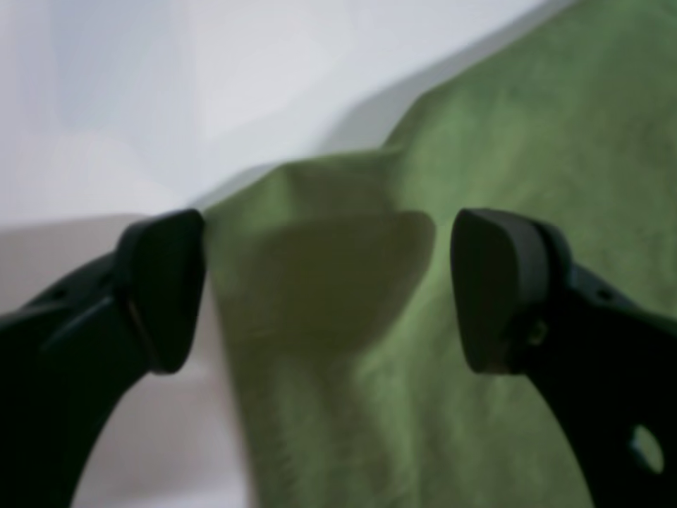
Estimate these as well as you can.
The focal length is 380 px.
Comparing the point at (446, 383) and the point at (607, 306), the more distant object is the point at (446, 383).
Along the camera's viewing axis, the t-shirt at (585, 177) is 14.3 cm out.
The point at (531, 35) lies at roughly 13.7 cm from the camera.
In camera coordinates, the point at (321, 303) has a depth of 13.3 cm.
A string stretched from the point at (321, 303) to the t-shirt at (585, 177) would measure 10.9 cm.
